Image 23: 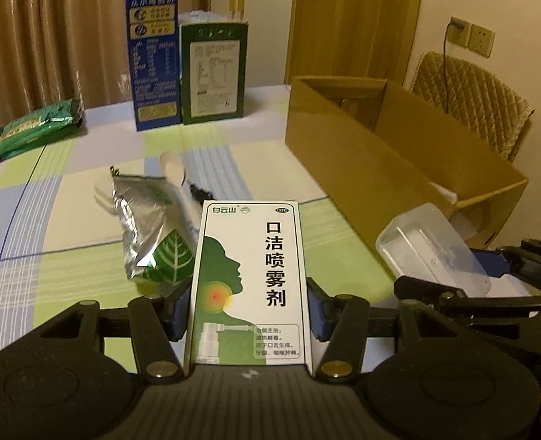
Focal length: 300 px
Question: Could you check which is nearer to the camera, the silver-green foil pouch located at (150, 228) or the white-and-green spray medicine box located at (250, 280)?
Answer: The white-and-green spray medicine box.

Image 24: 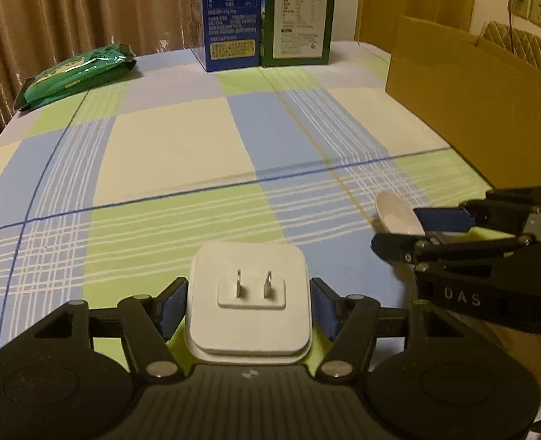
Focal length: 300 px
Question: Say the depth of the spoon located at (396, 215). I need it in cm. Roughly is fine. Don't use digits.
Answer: Twenty-one centimetres.

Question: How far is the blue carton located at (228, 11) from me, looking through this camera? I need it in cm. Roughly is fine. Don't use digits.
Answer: Thirty-seven centimetres.

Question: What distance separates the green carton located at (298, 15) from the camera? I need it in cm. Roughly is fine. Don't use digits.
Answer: Forty centimetres.

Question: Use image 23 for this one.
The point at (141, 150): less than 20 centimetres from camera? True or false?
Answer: False.

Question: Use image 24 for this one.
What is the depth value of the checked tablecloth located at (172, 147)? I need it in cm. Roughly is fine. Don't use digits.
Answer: Twenty-eight centimetres.

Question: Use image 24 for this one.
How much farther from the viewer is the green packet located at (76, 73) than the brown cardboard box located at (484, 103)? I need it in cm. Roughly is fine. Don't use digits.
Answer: Twelve centimetres.

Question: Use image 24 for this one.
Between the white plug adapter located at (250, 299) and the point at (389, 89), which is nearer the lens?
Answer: The white plug adapter located at (250, 299).

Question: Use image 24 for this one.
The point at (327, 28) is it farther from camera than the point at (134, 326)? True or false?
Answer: True.

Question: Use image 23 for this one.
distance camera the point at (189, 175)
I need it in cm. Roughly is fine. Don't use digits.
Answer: Forty-four centimetres.

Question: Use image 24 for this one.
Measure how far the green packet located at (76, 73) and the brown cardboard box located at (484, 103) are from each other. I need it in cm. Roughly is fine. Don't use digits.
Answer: Fifty-seven centimetres.

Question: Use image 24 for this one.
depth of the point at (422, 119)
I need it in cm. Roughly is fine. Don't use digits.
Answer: Thirty-six centimetres.

